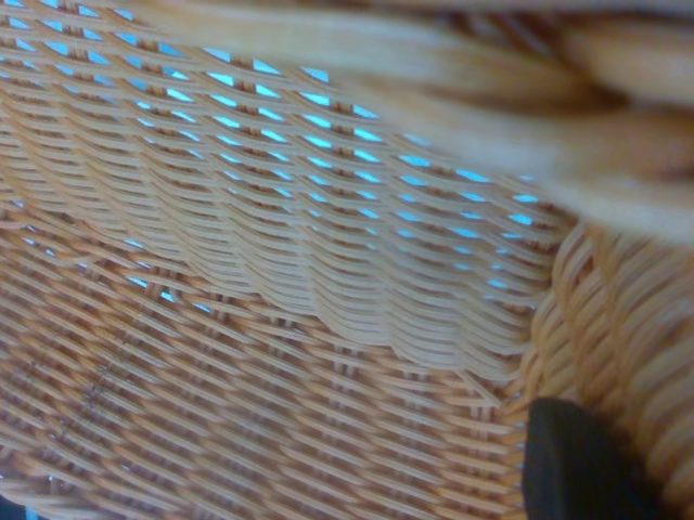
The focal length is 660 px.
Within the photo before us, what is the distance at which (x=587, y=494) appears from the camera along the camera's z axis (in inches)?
3.55

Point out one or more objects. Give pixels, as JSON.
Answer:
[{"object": "brown basket", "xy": [270, 325]}]

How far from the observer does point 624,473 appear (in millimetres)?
95

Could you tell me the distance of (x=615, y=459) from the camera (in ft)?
0.325
